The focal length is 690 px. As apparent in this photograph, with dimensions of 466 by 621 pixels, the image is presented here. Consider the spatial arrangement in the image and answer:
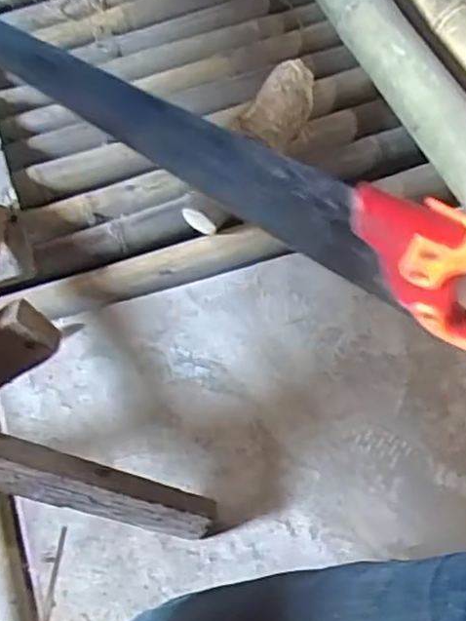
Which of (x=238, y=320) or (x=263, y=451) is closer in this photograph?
(x=263, y=451)

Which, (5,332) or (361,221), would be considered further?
(5,332)

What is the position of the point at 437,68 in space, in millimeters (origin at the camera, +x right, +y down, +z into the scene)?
(264, -310, 940)

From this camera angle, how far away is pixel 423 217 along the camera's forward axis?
42.7 cm

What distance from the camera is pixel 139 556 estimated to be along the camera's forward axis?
0.709 metres

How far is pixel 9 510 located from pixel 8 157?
1.732 ft

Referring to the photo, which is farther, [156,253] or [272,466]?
[156,253]

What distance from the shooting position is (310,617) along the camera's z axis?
45.9 cm

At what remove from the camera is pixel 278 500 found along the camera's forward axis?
2.419 ft

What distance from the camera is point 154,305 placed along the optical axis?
2.841 feet

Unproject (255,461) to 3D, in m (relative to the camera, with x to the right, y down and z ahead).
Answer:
(0.026, 0.169, 0.759)

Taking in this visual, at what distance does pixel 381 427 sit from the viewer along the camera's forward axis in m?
0.778

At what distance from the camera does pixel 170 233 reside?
3.086 ft

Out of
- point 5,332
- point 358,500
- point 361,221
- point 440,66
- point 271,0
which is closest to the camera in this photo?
point 361,221

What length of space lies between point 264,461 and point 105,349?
241 millimetres

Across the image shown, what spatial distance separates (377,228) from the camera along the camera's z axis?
436 millimetres

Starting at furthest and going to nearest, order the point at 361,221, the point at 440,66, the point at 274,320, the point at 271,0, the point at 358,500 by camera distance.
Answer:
the point at 271,0 → the point at 440,66 → the point at 274,320 → the point at 358,500 → the point at 361,221

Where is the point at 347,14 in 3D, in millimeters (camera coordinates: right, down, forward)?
(166, -427, 1063)

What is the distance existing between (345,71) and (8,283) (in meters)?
0.581

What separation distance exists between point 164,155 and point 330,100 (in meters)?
0.617

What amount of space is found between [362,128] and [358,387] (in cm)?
40.8

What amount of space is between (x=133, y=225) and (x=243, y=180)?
480 millimetres

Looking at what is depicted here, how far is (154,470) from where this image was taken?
758 mm
